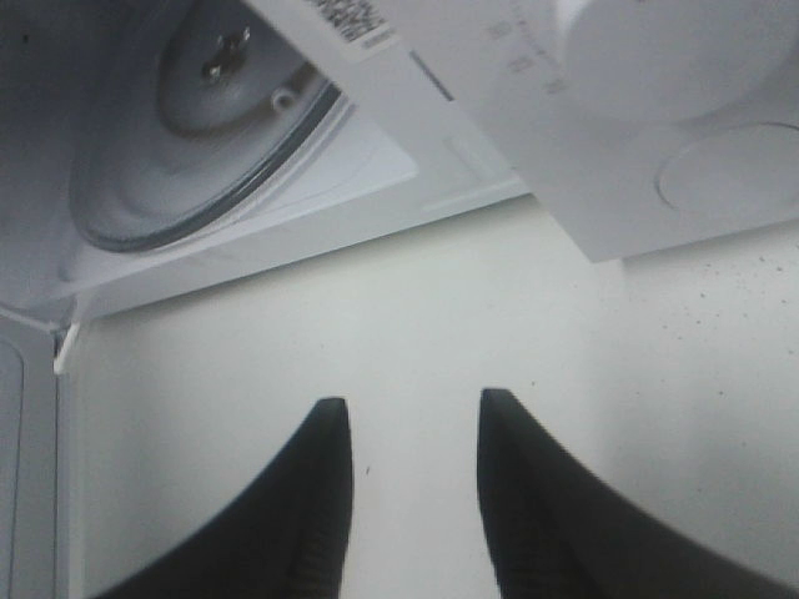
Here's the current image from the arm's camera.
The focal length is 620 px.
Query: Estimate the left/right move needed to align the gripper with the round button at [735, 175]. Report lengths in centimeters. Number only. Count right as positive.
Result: 6.9
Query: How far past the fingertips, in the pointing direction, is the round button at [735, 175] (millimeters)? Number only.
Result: 40
